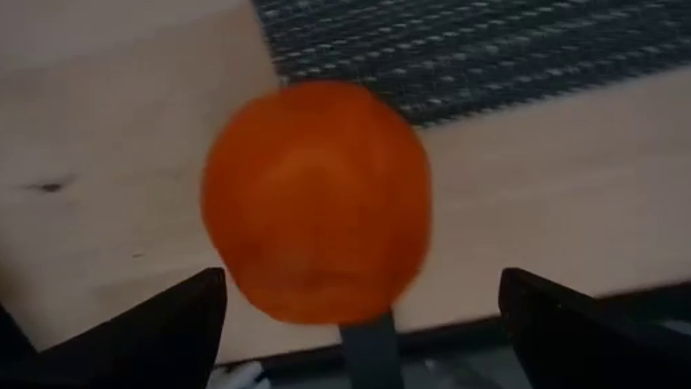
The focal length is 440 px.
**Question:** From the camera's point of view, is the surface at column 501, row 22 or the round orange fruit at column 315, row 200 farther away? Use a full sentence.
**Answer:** Of the round orange fruit at column 315, row 200 and the surface at column 501, row 22, the one farther from the camera is the surface at column 501, row 22.

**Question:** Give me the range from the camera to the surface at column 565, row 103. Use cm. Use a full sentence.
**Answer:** The distance from the camera to the surface at column 565, row 103 is 16.2 cm.

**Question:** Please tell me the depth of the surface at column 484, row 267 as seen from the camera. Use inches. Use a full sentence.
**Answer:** The depth of the surface at column 484, row 267 is 7.6 in.

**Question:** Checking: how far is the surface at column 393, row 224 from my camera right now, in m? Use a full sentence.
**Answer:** From where the picture was taken, the surface at column 393, row 224 is about 0.116 m away.

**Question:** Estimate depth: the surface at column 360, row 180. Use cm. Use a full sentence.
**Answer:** The z-distance from the camera to the surface at column 360, row 180 is 10.8 cm.

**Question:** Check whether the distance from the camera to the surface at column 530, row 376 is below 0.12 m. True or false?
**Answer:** True.

